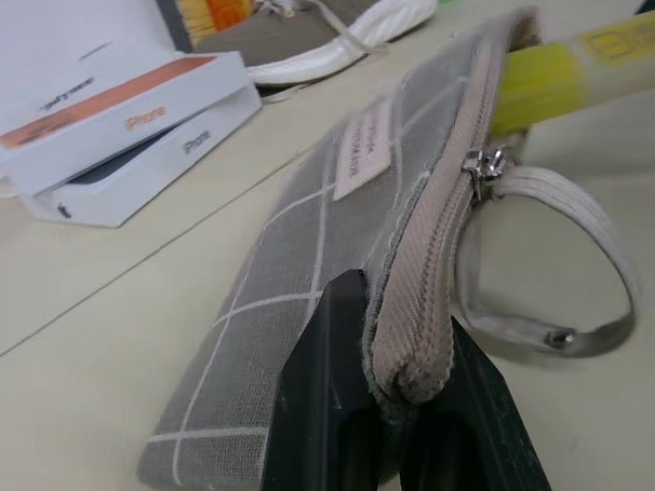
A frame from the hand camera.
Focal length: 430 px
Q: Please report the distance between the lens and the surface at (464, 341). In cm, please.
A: 6.5cm.
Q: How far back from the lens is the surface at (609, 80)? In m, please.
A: 0.138m.
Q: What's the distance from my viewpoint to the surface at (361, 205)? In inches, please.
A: 5.0in.
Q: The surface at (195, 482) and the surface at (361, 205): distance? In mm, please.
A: 85mm.
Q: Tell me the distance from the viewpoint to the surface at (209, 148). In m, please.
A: 0.320m.
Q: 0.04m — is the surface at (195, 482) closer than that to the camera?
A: No.
